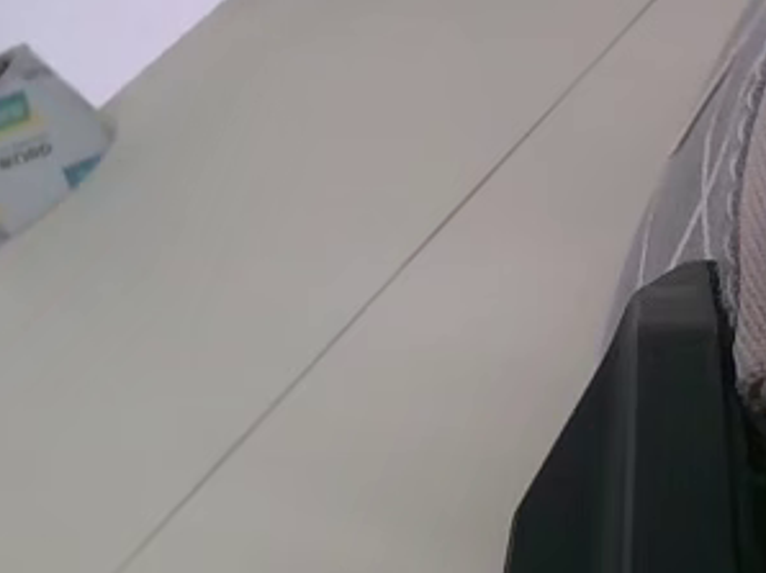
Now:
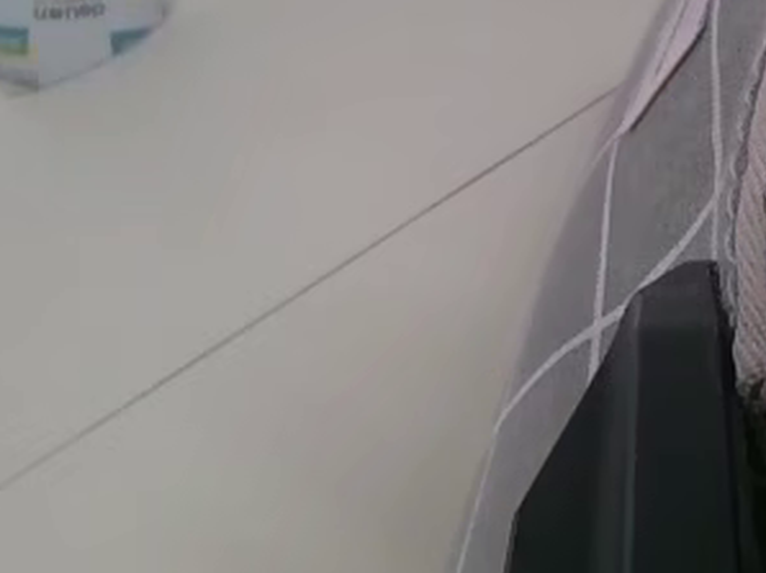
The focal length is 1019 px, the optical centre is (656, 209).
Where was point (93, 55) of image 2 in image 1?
[51, 194]
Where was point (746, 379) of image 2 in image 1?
on the gripper
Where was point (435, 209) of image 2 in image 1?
[406, 265]
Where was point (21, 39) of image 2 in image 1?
out of view
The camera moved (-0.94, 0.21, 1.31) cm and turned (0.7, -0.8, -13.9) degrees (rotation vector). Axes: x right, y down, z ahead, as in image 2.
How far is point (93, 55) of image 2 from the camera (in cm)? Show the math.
Match in image 1: (51, 194)
Lens distortion: too large to triangulate
Estimated depth ≈ 48.5 cm
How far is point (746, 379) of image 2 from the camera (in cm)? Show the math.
Match in image 1: it moves with the camera, so can't triangulate
Estimated depth ≈ 7.2 cm
